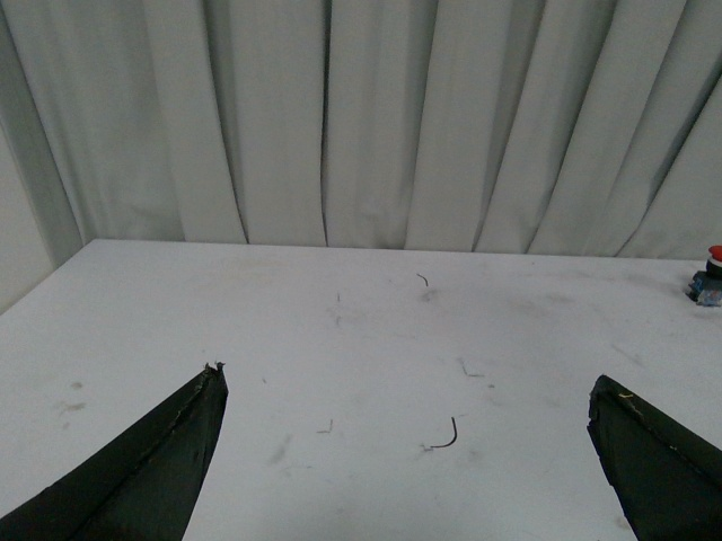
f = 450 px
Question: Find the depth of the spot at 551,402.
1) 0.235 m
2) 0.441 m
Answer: 2

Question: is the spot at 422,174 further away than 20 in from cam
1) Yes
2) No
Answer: 1

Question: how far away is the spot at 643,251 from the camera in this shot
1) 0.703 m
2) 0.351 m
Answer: 1

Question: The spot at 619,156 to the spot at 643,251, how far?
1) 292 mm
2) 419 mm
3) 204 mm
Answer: 3

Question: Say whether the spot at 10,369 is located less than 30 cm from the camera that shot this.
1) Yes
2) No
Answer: 2

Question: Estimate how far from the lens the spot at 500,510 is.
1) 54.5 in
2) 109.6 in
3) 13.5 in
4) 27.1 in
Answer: 3

